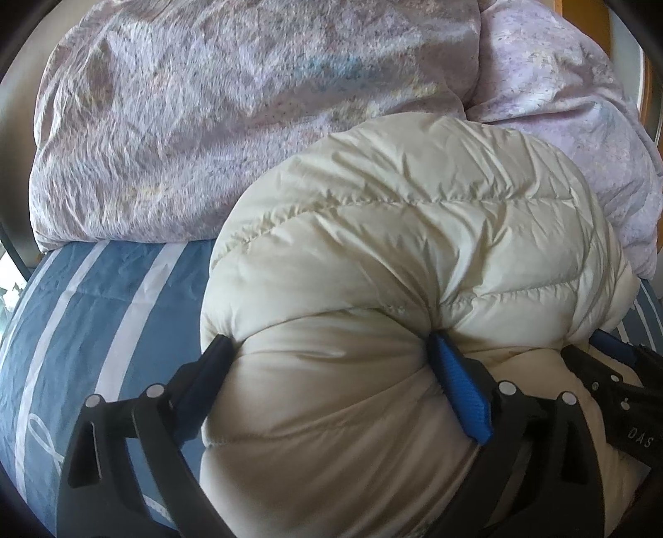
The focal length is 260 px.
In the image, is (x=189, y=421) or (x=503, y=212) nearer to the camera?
(x=189, y=421)

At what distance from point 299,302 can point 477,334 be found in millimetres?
79

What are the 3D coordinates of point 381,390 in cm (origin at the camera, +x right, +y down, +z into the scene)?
(1.8, 4.2, 8.0)

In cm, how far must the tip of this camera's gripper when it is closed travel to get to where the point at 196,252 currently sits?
16.3

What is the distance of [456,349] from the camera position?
8.9 centimetres

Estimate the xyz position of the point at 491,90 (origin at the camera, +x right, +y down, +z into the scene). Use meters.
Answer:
(0.173, -0.193, 0.180)

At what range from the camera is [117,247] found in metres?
0.224

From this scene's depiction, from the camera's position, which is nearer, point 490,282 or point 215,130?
point 490,282

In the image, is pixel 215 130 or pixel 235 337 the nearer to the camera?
pixel 235 337

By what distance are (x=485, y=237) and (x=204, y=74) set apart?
0.233 meters

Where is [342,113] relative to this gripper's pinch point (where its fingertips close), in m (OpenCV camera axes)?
(0.011, -0.164, 0.053)

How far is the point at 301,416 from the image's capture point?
0.069m

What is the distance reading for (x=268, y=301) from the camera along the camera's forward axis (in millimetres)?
89

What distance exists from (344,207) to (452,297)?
58mm

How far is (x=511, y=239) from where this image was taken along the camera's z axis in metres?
0.088

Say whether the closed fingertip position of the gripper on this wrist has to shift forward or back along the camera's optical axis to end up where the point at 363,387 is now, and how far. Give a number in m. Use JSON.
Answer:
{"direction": "back", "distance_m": 0.052}

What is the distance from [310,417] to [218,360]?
0.041 m

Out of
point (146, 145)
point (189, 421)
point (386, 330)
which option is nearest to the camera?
point (189, 421)

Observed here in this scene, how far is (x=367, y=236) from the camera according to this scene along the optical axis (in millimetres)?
91

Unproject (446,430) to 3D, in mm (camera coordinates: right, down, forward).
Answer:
(41, 56, 70)

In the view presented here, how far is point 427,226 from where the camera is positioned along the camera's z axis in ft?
0.307

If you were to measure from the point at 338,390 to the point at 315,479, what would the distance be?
0.100 ft

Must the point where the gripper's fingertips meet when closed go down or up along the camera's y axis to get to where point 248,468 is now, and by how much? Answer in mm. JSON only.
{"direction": "down", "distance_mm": 25}

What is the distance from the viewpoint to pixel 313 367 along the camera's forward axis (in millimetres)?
78

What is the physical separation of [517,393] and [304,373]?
7.2 cm

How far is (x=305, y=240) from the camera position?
0.092 metres

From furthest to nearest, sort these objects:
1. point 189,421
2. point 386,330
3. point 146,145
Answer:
point 146,145, point 386,330, point 189,421
